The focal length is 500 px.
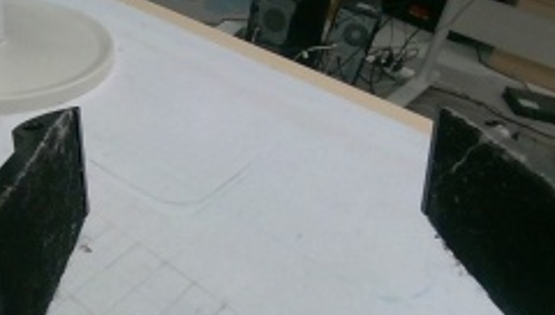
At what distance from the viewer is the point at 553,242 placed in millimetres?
74

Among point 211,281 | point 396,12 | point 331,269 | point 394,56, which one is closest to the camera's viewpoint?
point 211,281

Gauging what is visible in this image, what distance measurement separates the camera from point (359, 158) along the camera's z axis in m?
0.394

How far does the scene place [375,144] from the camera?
41.7cm

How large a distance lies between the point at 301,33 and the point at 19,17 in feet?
4.794

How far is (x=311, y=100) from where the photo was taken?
454 mm

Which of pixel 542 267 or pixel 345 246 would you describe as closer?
pixel 542 267

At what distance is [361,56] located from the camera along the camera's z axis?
1.797m

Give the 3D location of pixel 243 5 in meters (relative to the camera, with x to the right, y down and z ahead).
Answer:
(-0.176, -0.793, 2.586)

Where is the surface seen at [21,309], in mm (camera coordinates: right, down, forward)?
(-37, 22, 70)

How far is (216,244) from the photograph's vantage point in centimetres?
28.8

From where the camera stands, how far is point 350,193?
35.8 centimetres

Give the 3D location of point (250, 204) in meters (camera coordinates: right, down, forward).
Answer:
(-0.018, 0.030, 0.322)

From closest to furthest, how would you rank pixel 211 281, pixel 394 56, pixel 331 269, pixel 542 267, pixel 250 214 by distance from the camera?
pixel 542 267 → pixel 211 281 → pixel 331 269 → pixel 250 214 → pixel 394 56

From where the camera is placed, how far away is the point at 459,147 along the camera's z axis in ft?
0.310

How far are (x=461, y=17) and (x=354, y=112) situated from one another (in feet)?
5.263

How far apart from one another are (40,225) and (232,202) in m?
0.244

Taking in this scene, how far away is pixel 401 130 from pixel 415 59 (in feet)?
6.621

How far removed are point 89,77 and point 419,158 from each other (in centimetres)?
26.9

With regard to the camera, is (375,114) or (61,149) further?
(375,114)

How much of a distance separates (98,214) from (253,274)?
95 mm

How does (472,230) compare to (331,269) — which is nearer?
(472,230)

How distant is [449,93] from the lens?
215.3 cm
